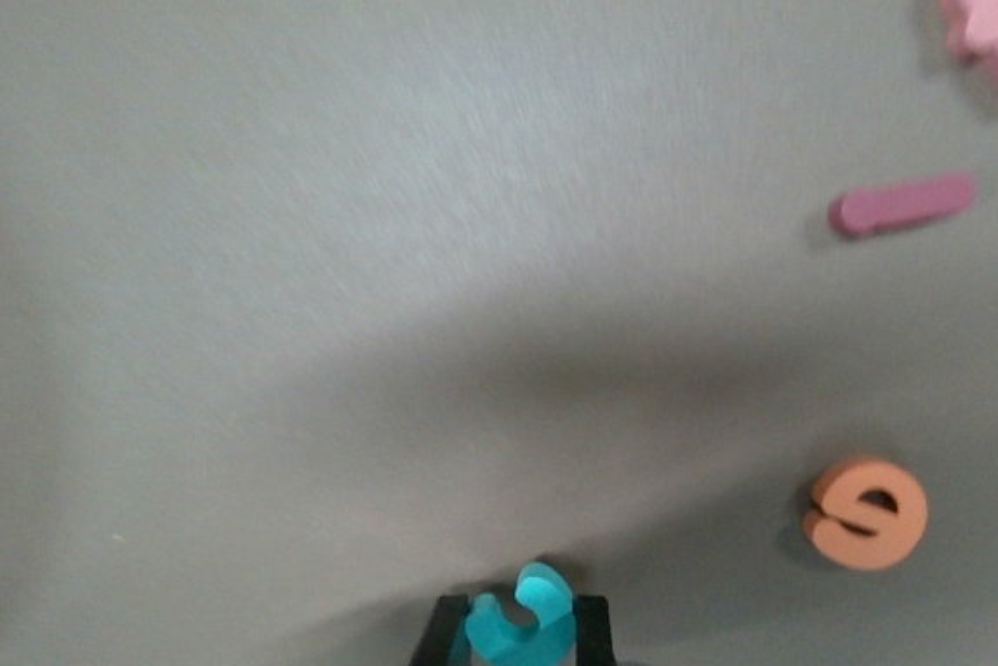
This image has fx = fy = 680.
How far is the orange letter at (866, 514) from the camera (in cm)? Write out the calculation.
Real size: about 2.6 cm
Opposite edges: (812, 496), (922, 533)
Apparent size = sqrt((922 - 812)^2 + (533 - 496)^2) = 116 px
Depth = focal length * real size / apparent size = 680 * 2.6 / 116 = 15.2 cm
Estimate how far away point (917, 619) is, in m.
0.163
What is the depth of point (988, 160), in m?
0.145
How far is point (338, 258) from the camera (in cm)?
14.9
